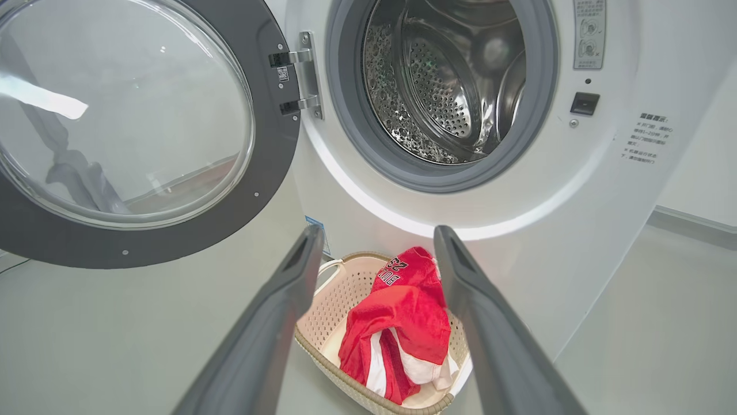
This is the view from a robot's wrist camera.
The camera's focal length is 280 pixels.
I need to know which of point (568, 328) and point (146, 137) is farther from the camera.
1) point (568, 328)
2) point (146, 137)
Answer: 1
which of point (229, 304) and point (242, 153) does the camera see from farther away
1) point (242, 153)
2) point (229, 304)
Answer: 2
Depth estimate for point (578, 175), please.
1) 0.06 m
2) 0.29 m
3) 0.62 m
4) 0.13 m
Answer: 2
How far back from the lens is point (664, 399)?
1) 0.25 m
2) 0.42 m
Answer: 2
